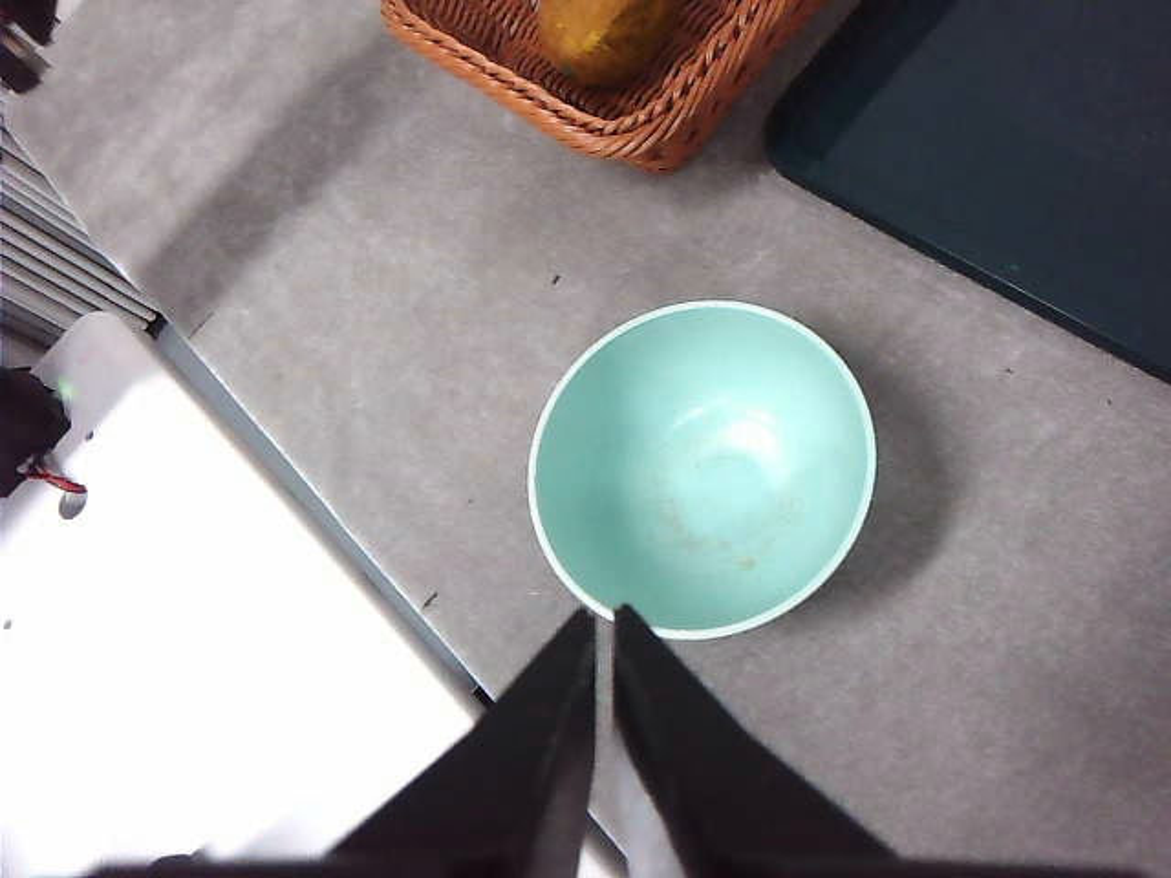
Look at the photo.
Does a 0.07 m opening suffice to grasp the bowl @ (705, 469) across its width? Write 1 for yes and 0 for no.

0

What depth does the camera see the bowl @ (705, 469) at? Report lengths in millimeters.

Approximately 334 mm.

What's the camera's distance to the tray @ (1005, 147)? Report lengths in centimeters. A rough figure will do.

The camera is 33 cm from the tray @ (1005, 147).

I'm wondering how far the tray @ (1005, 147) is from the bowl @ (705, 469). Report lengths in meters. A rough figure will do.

About 0.18 m apart.

